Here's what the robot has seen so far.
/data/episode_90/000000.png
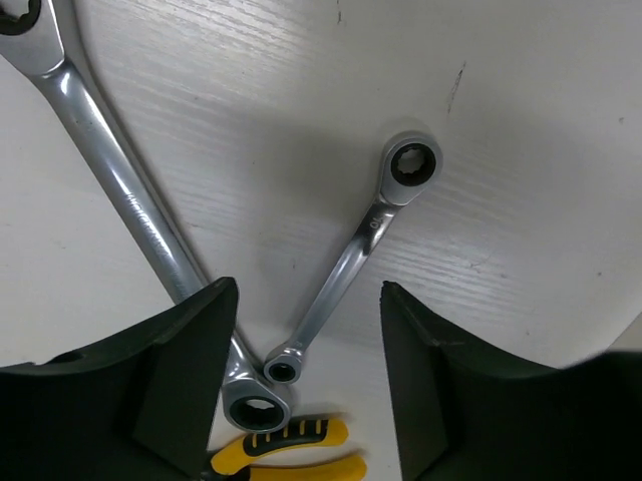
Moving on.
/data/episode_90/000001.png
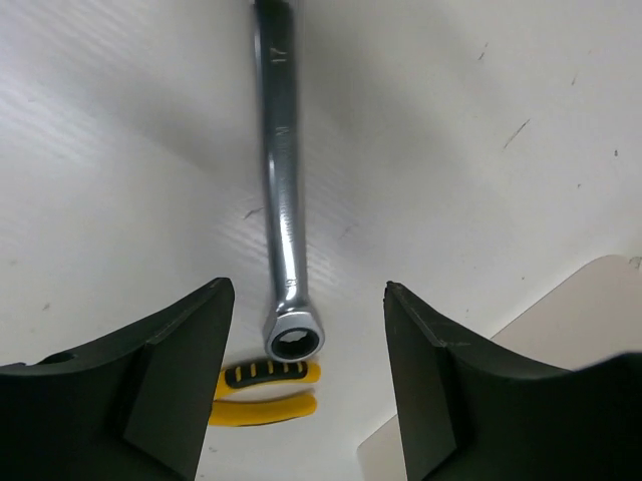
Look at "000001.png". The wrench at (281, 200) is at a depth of 18.0 cm.
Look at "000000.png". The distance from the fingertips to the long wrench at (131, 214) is 7.5 cm.
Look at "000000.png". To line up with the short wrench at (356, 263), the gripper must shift right.
